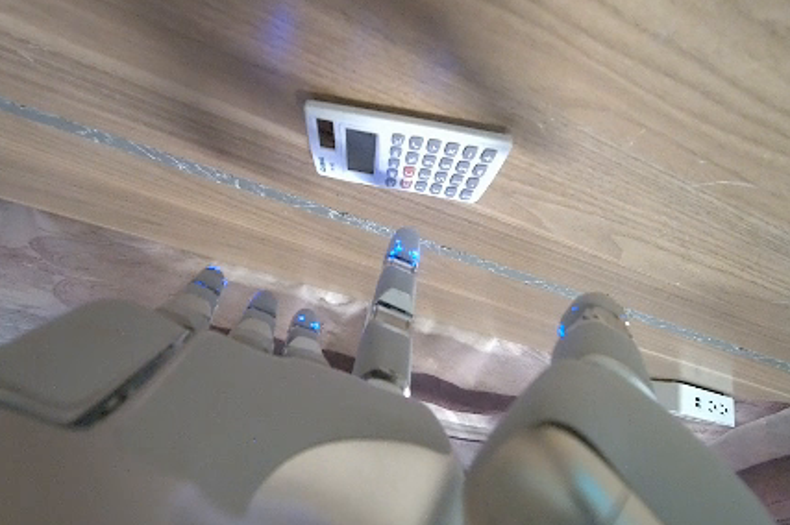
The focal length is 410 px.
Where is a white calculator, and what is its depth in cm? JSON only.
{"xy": [380, 148], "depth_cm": 18.3}
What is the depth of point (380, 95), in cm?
16.4
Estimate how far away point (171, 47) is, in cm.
16.2
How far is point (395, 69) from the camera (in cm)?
14.9
